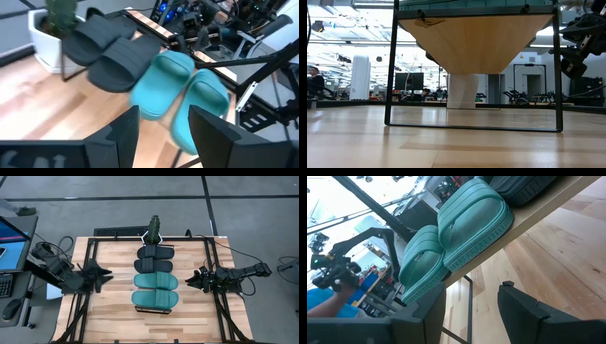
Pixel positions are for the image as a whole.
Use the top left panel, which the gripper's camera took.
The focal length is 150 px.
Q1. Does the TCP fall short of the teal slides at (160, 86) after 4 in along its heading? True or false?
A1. true

